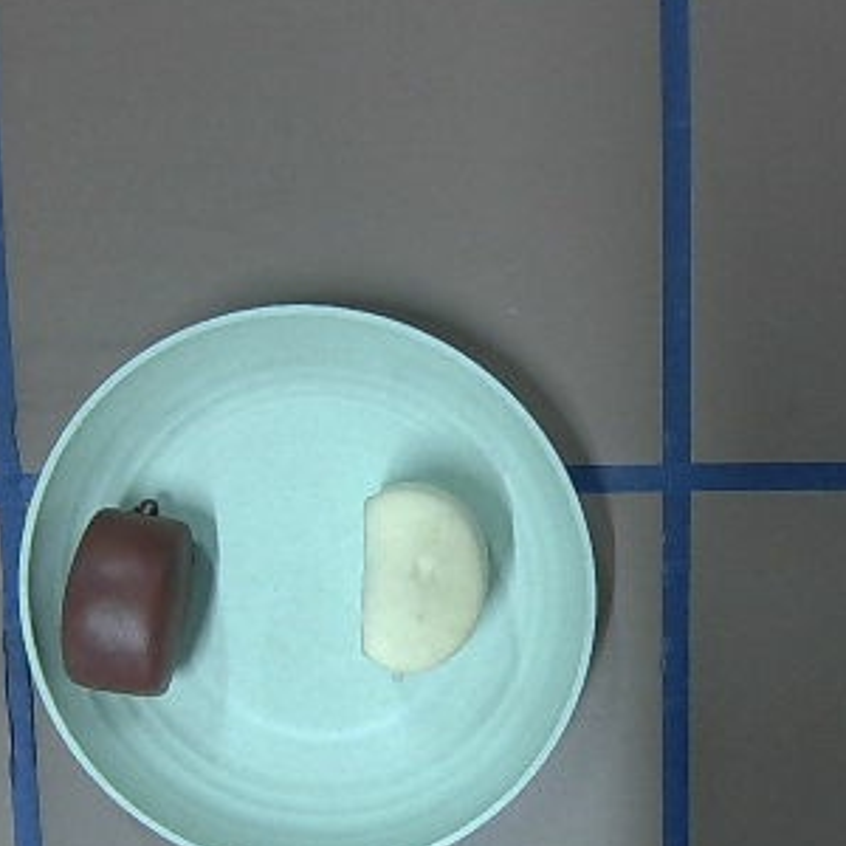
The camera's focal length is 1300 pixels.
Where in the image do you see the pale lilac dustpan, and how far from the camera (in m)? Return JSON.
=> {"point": null, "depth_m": null}
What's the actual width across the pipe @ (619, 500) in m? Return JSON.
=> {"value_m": null}
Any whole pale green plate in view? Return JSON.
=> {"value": true}
